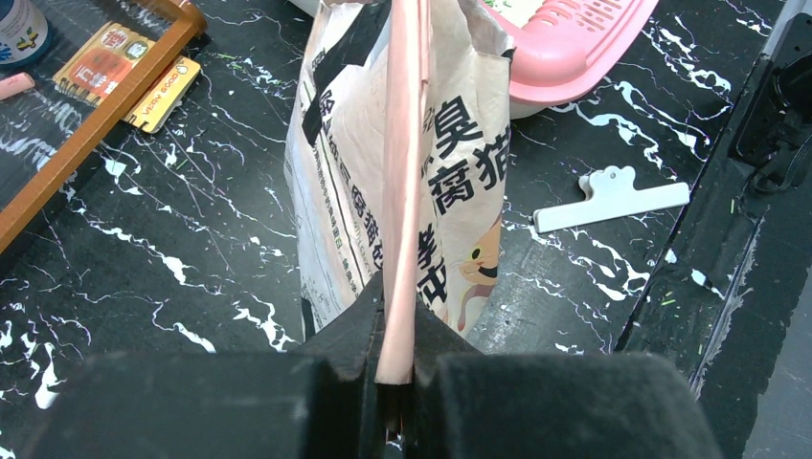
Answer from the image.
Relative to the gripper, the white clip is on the right.
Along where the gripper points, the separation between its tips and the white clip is 17.6 centimetres.
